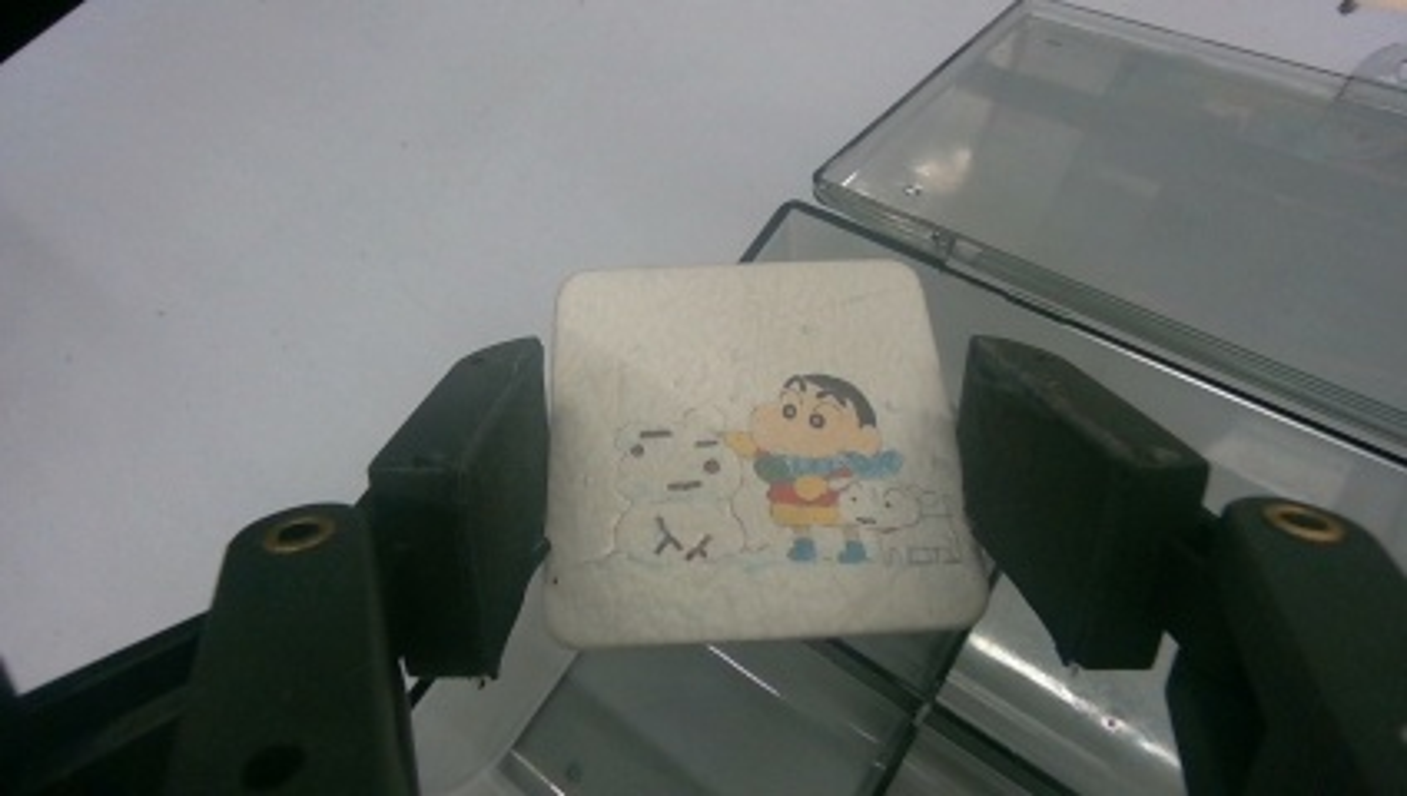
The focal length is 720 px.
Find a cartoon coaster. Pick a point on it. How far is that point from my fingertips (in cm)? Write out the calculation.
Where the fingertips would meet: at (759, 439), depth ≈ 11.2 cm
Cartoon coaster: at (754, 489), depth ≈ 8.7 cm
Ahead = object depth − fingertip depth = 8.7 − 11.2 = -2.5 cm
Right of the fingertips ≈ -0.3 cm
Down from the fingertips ≈ 0.4 cm
Straight-line distance = √(ahead² + right² + down²) = √((-2.5)² + (-0.3)² + 0.4²) = 2.5 cm
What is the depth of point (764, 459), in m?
0.09
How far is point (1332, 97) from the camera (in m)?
0.18
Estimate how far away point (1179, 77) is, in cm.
18.7
